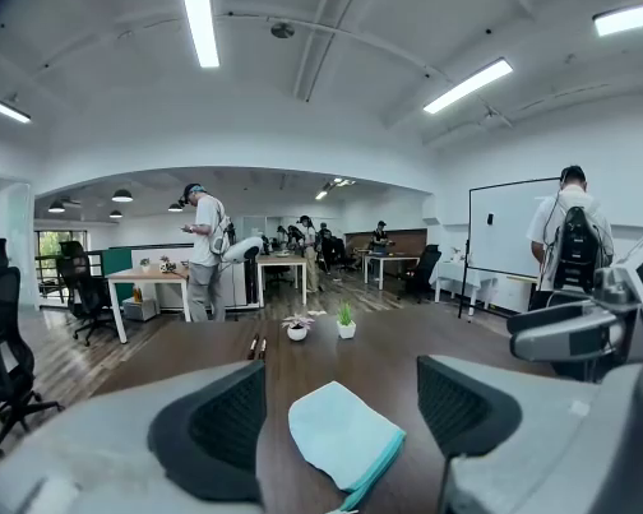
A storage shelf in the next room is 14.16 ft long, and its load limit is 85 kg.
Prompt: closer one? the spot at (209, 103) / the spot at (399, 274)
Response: The spot at (209, 103)

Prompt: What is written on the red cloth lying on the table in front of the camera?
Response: The cloth in front of the camera is light blue rather than red, and no writing can be seen on it.

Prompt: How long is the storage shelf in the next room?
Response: The storage shelf in the next room is 14.16 ft long.

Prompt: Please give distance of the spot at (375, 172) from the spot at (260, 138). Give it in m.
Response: About 1.89 m

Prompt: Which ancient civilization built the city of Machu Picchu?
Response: Machu Picchu was built by the Inca civilization.

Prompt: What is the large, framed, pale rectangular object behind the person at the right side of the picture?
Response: A whiteboard

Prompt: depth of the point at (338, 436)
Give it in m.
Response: About 0.23 m

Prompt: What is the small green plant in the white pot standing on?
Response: It is standing on the dark brown table.

